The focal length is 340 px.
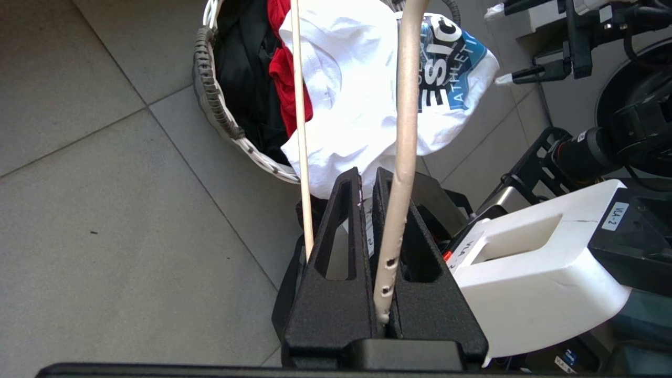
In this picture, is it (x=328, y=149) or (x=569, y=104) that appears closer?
(x=328, y=149)

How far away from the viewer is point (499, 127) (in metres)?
1.294

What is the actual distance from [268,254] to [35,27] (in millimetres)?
571

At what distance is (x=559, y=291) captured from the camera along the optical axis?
0.312 metres

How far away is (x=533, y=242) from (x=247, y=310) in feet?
1.941

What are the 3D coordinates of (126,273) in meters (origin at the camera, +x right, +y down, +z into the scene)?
(-0.386, 0.148, 0.621)

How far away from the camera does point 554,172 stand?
636 millimetres

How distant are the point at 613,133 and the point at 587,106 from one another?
0.954m

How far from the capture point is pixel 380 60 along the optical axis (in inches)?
17.15

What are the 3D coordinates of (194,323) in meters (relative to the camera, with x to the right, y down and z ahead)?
(-0.291, 0.266, 0.692)

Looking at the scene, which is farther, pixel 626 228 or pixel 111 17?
pixel 111 17

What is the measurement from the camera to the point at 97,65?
0.593 meters

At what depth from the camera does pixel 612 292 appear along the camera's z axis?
28.6 centimetres

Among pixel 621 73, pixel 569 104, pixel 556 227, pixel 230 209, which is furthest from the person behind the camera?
pixel 569 104

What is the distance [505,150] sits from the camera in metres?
1.334

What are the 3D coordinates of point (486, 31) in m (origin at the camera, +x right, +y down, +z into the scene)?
(0.547, -0.589, 1.243)

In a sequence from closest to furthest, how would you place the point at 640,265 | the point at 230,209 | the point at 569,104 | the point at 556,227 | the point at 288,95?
the point at 640,265
the point at 556,227
the point at 288,95
the point at 230,209
the point at 569,104

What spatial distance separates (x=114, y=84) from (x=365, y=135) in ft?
1.569

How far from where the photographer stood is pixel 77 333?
0.581 m

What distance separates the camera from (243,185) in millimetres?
742

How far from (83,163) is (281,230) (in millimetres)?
399

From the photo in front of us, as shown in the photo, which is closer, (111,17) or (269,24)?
(269,24)

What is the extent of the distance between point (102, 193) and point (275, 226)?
0.342m
